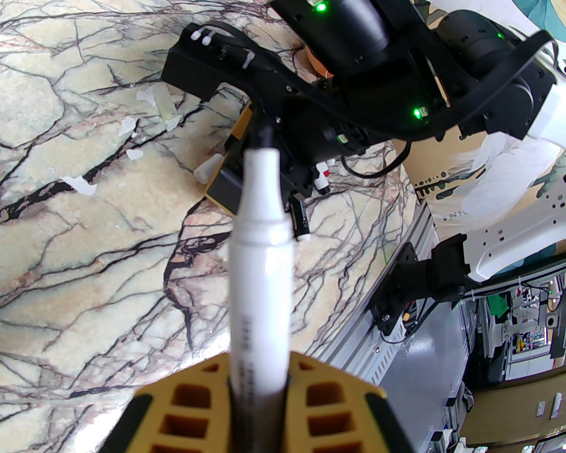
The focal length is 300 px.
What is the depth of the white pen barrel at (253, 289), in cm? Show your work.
True span ~ 1.3 cm
Edges: (229, 289), (292, 289)
Apparent span = 292 - 229 = 63 px
Depth = focal length * true span / apparent span = 300 * 1.3 / 63 = 6.2 cm
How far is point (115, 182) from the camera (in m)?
0.221
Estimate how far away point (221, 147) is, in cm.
29.9
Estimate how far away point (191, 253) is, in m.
0.247
